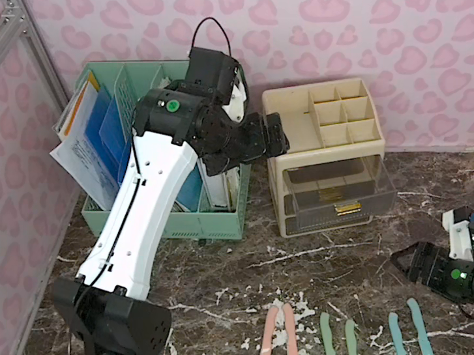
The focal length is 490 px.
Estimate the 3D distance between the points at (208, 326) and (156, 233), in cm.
45.3
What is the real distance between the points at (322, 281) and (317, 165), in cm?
25.9
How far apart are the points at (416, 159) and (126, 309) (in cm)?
89.8
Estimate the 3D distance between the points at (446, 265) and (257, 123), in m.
0.361
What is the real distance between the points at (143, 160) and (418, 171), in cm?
81.0
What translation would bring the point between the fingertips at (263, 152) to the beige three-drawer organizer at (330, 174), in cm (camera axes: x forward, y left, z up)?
15.3, -12.3, -3.2
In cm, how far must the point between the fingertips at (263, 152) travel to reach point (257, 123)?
10.8
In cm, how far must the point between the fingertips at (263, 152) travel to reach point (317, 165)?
11.9
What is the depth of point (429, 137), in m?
1.256
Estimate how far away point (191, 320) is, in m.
0.952
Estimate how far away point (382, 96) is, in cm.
115.1
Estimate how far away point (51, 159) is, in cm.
89.7
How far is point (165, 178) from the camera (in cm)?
53.0
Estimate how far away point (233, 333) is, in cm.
93.4
